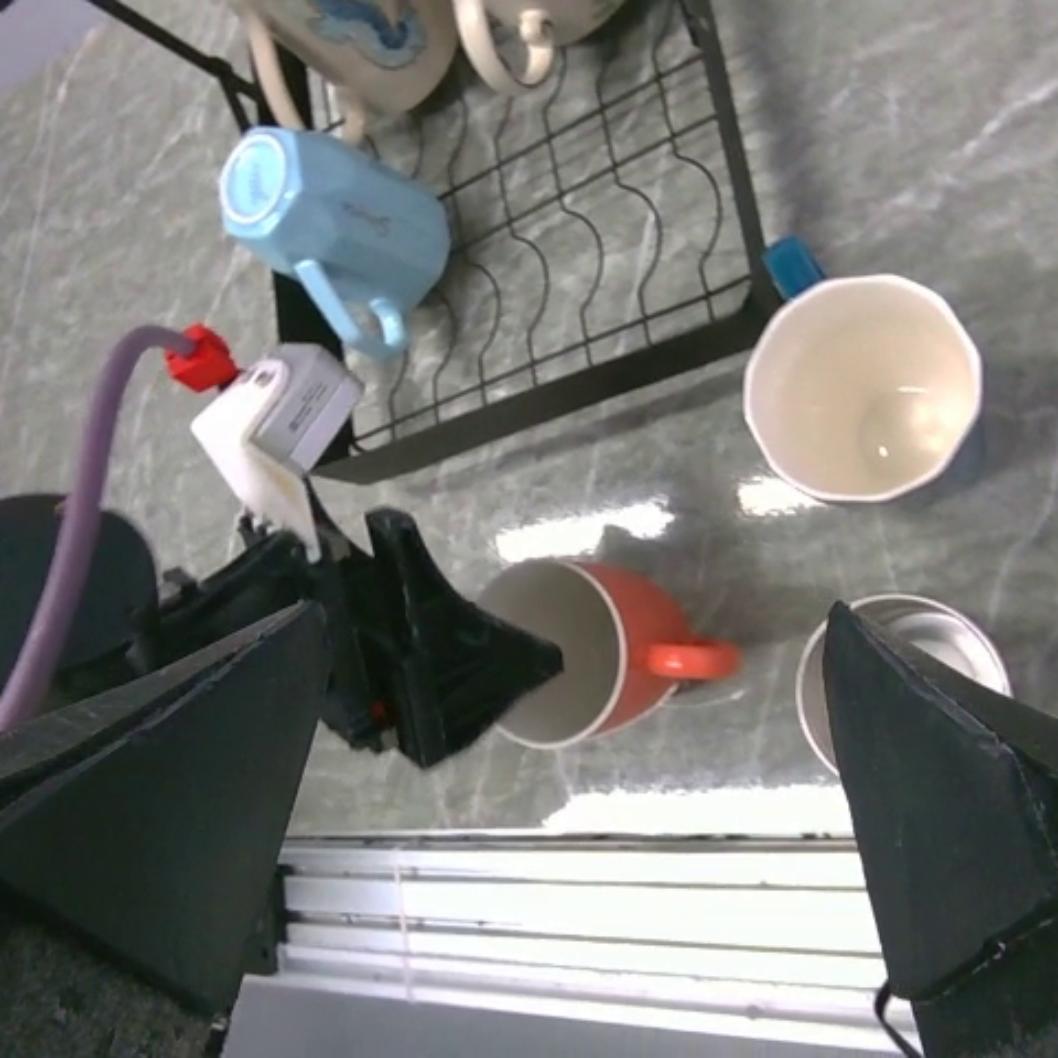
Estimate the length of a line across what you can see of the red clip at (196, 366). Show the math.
True size ≈ 2.2 cm
Opposite edges: (179, 384), (223, 340)
Size in pixels = √((223 − 179)² + (384 − 340)²) = 62 px
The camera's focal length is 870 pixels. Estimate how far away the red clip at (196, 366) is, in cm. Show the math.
Distance from the camera = focal length × true size / size in pixels = 870 × 2.2 / 62 = 30.9 cm
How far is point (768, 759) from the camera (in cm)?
42.8
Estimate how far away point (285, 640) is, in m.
0.132
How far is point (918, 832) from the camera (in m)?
0.104
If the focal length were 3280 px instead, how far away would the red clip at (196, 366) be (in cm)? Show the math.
Distance from the camera = focal length × true size / size in pixels = 3280 × 2.2 / 62 = 116.4 cm
